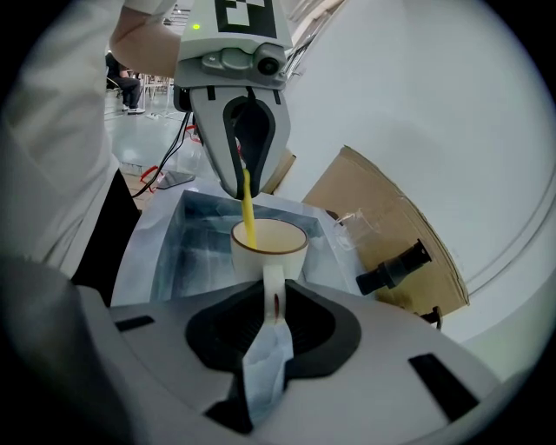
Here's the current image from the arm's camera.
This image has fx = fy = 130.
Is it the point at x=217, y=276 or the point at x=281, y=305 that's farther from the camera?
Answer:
the point at x=217, y=276
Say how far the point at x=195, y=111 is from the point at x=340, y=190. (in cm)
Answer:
48.2 cm
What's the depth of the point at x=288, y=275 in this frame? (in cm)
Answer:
11.4 cm
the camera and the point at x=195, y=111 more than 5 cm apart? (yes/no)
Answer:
yes
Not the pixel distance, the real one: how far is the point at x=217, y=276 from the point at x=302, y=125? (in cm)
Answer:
102.3 cm
